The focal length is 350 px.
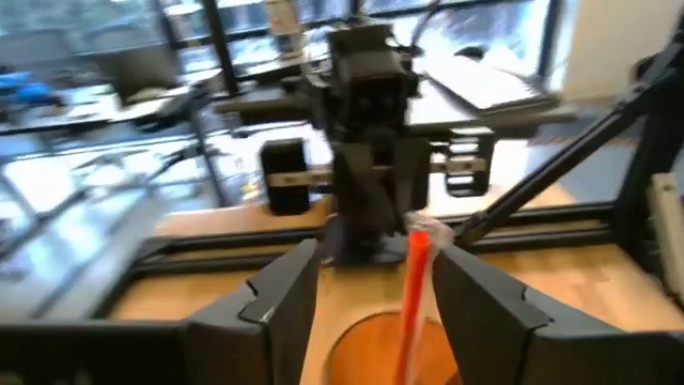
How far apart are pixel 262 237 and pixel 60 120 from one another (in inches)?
66.18

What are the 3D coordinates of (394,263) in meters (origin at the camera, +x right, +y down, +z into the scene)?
(0.067, 0.092, 0.467)

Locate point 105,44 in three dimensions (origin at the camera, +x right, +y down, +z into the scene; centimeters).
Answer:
(-149.9, -94.5, 213.7)

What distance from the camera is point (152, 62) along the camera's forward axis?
5.772 ft

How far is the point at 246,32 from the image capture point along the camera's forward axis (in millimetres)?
2789

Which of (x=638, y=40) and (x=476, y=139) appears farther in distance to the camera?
(x=638, y=40)

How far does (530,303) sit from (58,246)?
2.601m

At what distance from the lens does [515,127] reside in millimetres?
683

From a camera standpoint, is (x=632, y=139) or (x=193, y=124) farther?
(x=193, y=124)

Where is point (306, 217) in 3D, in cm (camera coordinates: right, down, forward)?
(-6.6, 3.7, 59.0)

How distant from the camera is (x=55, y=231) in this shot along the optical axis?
214.7cm

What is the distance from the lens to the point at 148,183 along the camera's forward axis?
255.7cm

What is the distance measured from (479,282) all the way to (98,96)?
7.801 ft

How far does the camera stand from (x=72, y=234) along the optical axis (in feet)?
6.880

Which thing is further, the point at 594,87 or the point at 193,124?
the point at 594,87

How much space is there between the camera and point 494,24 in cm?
271.3

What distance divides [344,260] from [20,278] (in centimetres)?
216.5

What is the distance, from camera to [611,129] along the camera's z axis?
369 millimetres

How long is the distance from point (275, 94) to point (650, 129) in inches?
25.16

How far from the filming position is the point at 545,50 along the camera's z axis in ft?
8.901

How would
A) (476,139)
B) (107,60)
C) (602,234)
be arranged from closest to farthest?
(476,139) < (602,234) < (107,60)

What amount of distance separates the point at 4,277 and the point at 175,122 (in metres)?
1.202

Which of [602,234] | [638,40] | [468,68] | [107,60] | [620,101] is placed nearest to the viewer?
[620,101]
